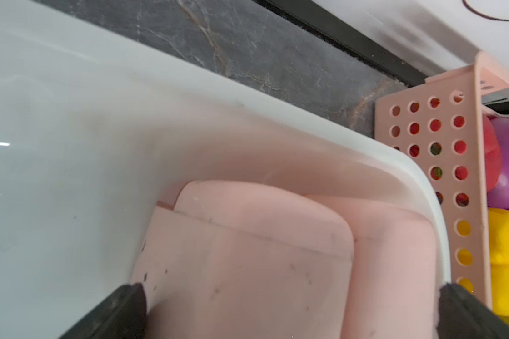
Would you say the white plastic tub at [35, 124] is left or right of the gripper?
left
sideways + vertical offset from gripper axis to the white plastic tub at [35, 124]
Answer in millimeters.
left 99, up 36
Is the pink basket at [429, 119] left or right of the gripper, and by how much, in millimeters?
right 92
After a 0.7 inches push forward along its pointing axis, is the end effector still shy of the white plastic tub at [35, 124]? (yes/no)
yes
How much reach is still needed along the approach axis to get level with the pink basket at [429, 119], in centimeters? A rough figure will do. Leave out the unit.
13
